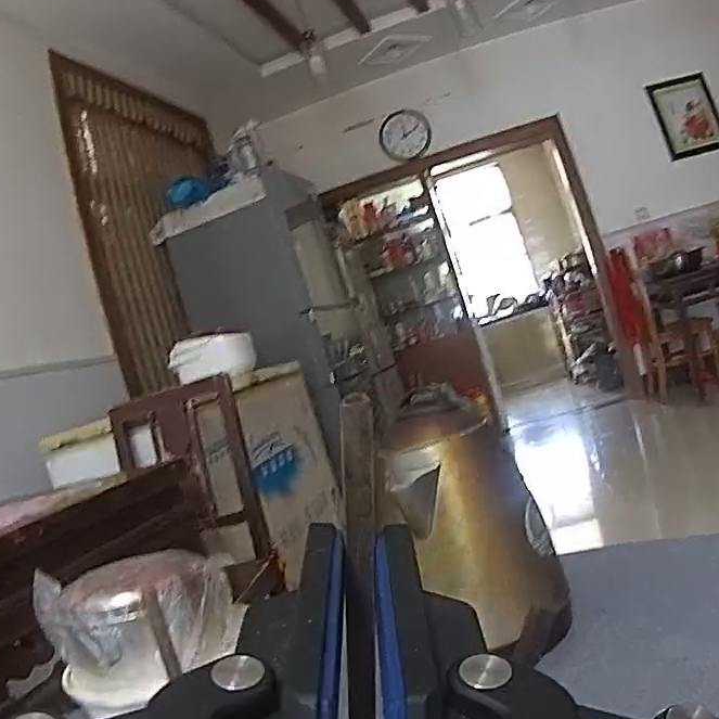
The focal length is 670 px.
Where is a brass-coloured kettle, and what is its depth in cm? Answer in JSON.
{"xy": [449, 474], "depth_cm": 48.9}
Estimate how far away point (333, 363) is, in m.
3.030
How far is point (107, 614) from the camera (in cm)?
45.9
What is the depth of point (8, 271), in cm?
207.0
